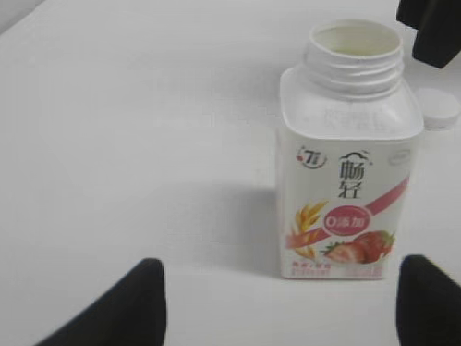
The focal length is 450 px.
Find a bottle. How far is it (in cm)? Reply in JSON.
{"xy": [350, 129], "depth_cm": 17.9}
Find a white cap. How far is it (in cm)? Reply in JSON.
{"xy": [441, 106], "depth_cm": 35.3}
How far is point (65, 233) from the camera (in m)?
0.256
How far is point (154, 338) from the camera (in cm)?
10.9
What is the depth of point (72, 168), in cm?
29.5
